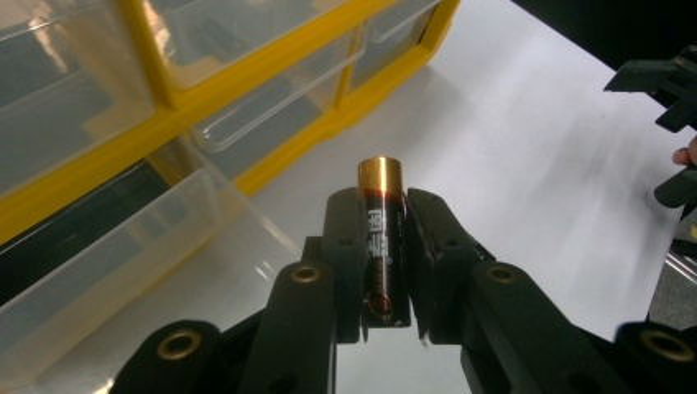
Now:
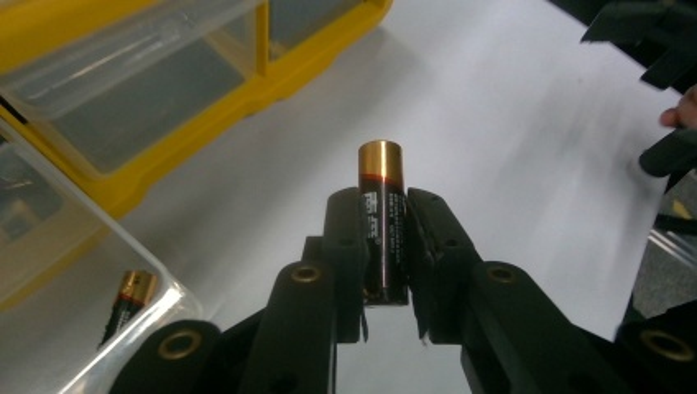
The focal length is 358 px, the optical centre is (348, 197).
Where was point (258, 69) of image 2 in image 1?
[334, 104]
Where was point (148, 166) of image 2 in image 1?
[249, 183]
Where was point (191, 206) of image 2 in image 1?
[276, 216]
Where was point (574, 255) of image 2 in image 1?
[596, 272]
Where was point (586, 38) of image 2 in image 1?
[608, 88]
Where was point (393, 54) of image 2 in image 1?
[438, 90]
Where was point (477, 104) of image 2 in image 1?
[511, 135]
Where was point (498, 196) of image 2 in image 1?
[530, 217]
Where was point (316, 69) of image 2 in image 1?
[375, 103]
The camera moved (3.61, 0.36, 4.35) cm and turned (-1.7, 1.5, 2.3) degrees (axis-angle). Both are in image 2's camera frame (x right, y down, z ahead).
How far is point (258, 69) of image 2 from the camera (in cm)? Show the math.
Same point in image 1: (334, 104)
Lens distortion: small
Without the rotation = (334, 104) rotated by (1.7, -1.5, -2.3) degrees = (320, 93)
Parallax in x = 320 - 258 = 62 px
Pixels from centre = 320 - 348 = -28 px
Depth = (focal length * move right - pixels from centre * move ahead) / parallax = (358 * 3.61 - (-28) * 4.35) / 62 = (1292.38 - (-121.8)) / 62 = 1414.18 / 62 = 22.8 cm
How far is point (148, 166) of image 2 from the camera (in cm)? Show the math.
Same point in image 1: (249, 183)
Lens distortion: small
Without the rotation = (249, 183) rotated by (1.7, -1.5, -2.3) degrees = (238, 176)
Parallax in x = 238 - 148 = 90 px
Pixels from centre = 238 - 348 = -110 px
Depth = (focal length * move right - pixels from centre * move ahead) / parallax = (358 * 3.61 - (-110) * 4.35) / 90 = (1292.38 - (-478.5)) / 90 = 1770.88 / 90 = 19.7 cm
